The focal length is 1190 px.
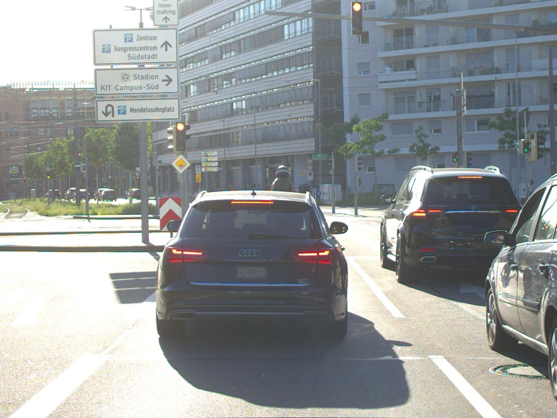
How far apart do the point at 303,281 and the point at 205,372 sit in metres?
1.51

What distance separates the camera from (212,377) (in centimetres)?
936

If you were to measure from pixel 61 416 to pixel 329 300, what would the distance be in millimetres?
3435

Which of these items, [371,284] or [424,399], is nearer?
[424,399]

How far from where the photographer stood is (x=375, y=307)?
1454 centimetres

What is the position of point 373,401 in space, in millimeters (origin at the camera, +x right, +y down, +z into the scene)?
(667, 1342, 8360)

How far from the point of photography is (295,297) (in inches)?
414

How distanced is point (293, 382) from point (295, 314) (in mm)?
1584

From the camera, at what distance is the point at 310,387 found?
8.88 meters

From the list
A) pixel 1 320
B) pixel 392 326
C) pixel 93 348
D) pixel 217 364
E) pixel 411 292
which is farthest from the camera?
pixel 411 292

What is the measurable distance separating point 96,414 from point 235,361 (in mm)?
2540

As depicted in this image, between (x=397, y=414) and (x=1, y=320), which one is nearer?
(x=397, y=414)

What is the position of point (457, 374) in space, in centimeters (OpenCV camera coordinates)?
(143, 131, 952)

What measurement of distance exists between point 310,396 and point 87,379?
1912 millimetres

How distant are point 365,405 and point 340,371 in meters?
1.50

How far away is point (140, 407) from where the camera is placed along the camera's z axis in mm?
8070

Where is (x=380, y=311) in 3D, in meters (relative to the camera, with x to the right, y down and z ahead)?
(1.22, 1.21, 14.25)

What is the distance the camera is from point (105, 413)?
25.8ft

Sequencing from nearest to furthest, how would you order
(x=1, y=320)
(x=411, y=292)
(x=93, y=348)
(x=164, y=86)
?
(x=93, y=348), (x=1, y=320), (x=411, y=292), (x=164, y=86)

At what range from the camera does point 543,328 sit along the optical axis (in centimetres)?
890

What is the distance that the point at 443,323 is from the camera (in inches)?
508

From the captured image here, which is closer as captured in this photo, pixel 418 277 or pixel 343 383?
pixel 343 383

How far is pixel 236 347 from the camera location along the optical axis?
11.1 meters
